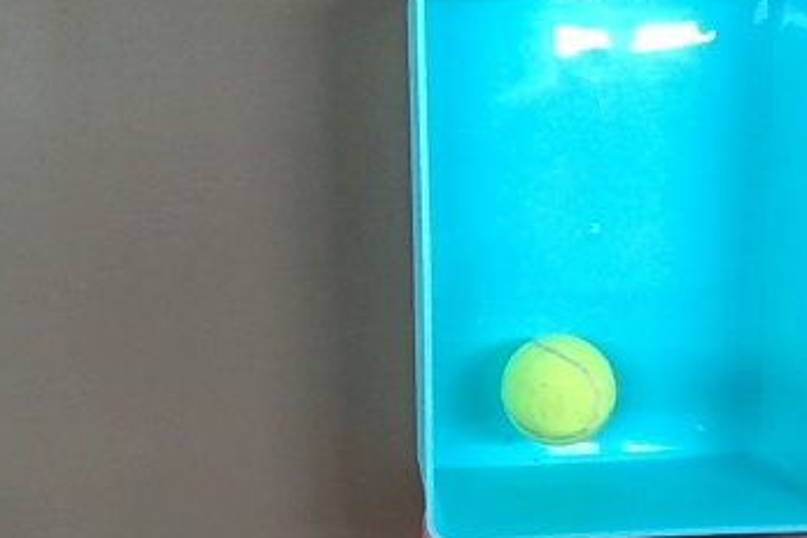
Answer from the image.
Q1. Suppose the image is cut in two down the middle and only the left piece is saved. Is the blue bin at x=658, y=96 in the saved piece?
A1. No

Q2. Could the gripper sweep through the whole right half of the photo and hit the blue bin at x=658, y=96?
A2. Yes

